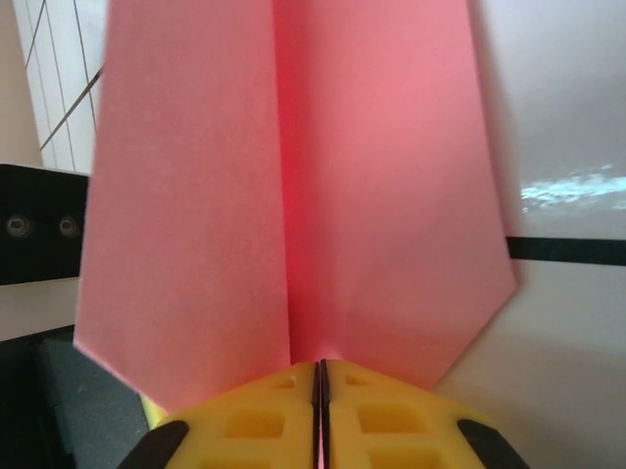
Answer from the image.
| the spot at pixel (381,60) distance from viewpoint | 82 millimeters. |
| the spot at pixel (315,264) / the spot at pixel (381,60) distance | 52 millimeters. |
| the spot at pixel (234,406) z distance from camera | 70 millimeters. |
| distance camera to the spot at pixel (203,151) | 90 millimeters. |
